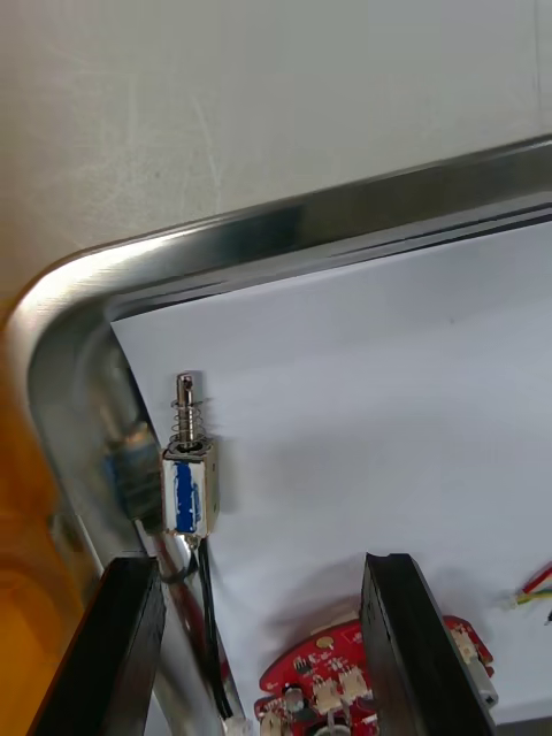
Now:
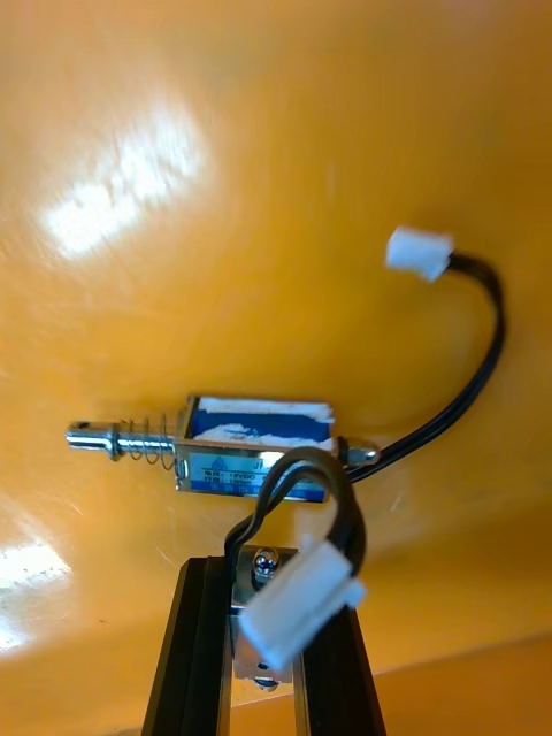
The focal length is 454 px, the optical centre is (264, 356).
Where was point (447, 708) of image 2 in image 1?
out of view
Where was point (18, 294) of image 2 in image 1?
out of view
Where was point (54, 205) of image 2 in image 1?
out of view
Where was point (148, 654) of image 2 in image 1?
out of view
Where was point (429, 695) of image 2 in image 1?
out of view
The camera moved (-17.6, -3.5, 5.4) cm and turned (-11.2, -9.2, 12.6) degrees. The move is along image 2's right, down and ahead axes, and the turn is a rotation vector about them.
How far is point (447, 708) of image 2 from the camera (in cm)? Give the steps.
In image 1: out of view, so can't triangulate
Depth by eye ≈ 13.2 cm
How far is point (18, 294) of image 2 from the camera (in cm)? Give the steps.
In image 1: out of view, so can't triangulate
Depth by eye ≈ 8.7 cm
